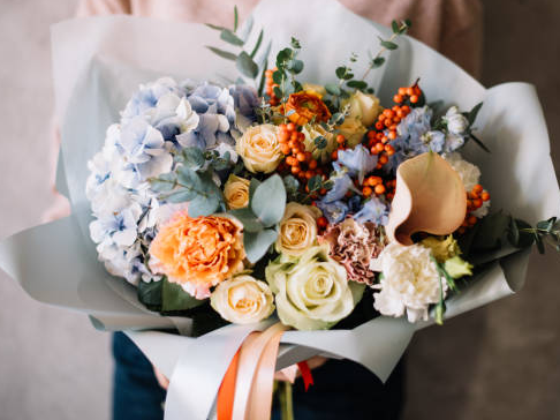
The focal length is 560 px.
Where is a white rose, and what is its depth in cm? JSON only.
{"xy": [311, 290], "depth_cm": 49.8}
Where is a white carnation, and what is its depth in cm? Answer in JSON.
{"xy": [407, 282], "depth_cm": 47.4}
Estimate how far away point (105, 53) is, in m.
0.610
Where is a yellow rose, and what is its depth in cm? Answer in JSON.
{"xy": [243, 300], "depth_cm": 51.6}
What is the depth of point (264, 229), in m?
0.504
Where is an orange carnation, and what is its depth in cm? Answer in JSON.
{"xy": [198, 252], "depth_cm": 49.1}
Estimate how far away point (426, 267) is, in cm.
48.3
